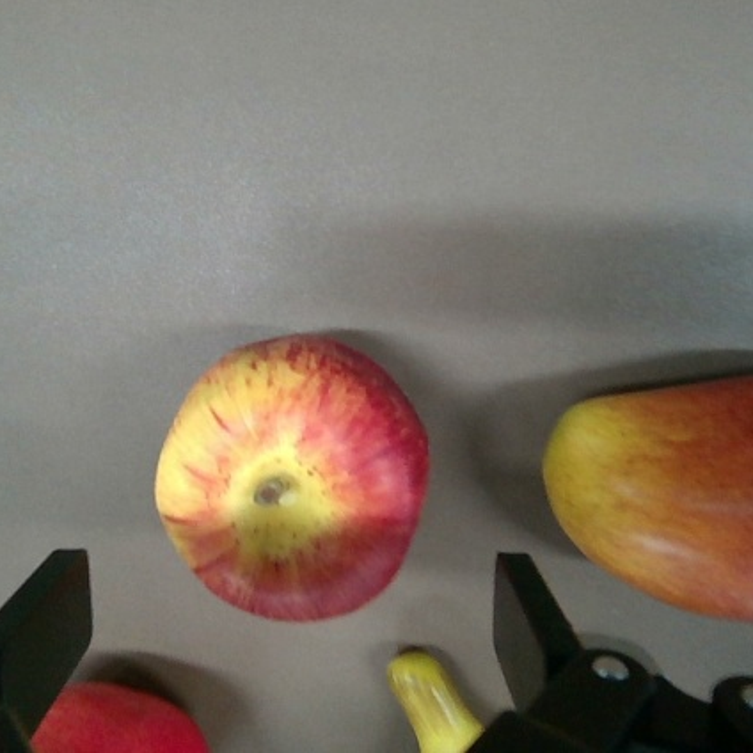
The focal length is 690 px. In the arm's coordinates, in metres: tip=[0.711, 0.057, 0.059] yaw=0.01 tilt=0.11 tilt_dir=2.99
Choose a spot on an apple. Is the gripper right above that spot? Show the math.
Apple: at (290, 478)
Spot straight below the gripper: (293, 593)
Gap right in the picture ≈ -0.001 m
Gap up in the picture ≈ 0.028 m
Picture right, in the arm's axes = (cos(yaw), sin(yaw)) = (cos(0.01), sin(0.01)) = (1.000, 0.010)
Picture up, in the arm's axes = (-sin(yaw), cos(yaw)) = (-0.010, 1.000)
Move = gap right × picture right + gap up × picture up = -0.001 × (1.000, 0.010) + 0.028 × (-0.010, 1.000) = (-0.001, 0.028) m
New position = tip + move = (0.711, 0.057) + (-0.001, 0.028) = (0.710, 0.085) m
Length of the move = √((-0.001)² + 0.028²) = 0.028 m
Lined up (within 0.02 m)? 0.028 ≥ 0.02, so no
